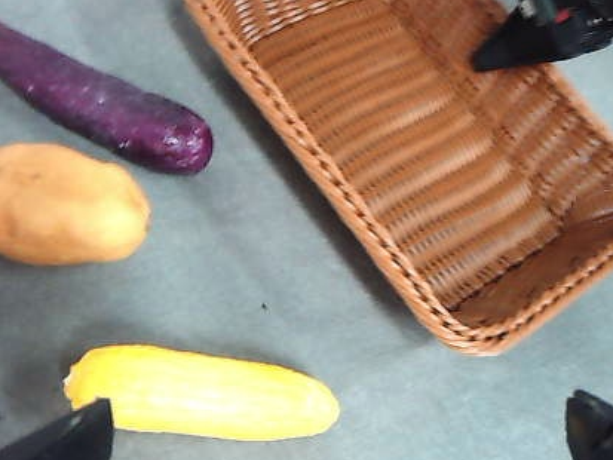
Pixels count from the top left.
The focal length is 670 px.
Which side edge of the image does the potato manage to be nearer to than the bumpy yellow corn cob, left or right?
Left.

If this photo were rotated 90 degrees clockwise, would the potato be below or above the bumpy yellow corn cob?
Above.

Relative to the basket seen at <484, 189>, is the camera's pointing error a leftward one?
Yes.

